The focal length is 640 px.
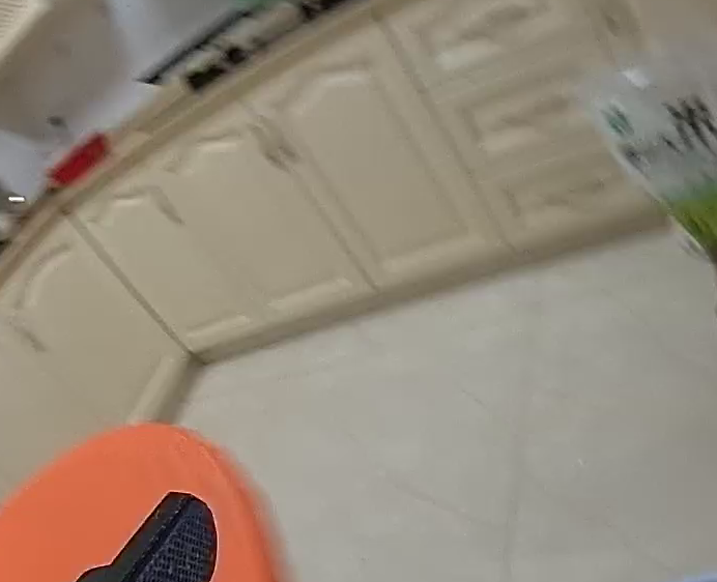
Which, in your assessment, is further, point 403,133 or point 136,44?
point 136,44

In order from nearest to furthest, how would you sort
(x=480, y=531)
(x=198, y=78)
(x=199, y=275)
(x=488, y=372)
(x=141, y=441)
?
1. (x=141, y=441)
2. (x=480, y=531)
3. (x=488, y=372)
4. (x=198, y=78)
5. (x=199, y=275)

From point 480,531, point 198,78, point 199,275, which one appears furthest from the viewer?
point 199,275

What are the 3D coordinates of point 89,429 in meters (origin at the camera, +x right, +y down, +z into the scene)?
(-0.817, 0.394, 1.770)

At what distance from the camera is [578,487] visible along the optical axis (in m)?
1.040

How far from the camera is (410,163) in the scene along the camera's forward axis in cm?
147.6

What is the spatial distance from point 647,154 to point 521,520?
0.757 meters

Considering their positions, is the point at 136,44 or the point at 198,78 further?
the point at 136,44

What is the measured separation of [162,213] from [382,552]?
3.724 feet

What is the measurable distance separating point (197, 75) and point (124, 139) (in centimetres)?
35.9

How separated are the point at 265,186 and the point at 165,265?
498 millimetres

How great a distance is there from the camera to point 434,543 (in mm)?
1126

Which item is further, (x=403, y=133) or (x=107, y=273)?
(x=107, y=273)

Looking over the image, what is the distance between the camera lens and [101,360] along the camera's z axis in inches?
73.83

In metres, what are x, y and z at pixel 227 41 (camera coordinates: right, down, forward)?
(-0.356, -0.637, 1.548)

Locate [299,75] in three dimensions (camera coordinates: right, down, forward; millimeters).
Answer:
(-145, -490, 1406)

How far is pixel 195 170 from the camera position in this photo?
5.440 ft

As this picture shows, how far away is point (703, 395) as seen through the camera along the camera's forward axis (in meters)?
1.021

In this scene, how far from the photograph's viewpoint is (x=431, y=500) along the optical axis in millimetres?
1205

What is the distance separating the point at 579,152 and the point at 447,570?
2.999 feet

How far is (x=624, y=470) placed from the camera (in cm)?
100.9

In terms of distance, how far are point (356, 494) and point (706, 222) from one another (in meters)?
0.940

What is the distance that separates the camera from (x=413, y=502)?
122.7 cm
